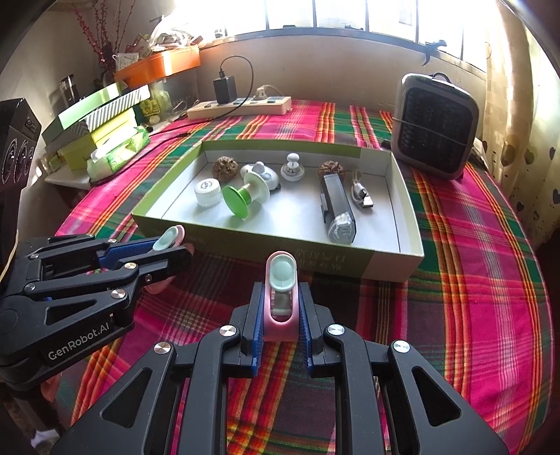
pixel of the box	(x=407, y=223)
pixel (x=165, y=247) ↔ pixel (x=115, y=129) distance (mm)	477
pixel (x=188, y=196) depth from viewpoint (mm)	229
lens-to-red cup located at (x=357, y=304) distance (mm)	Not in view.
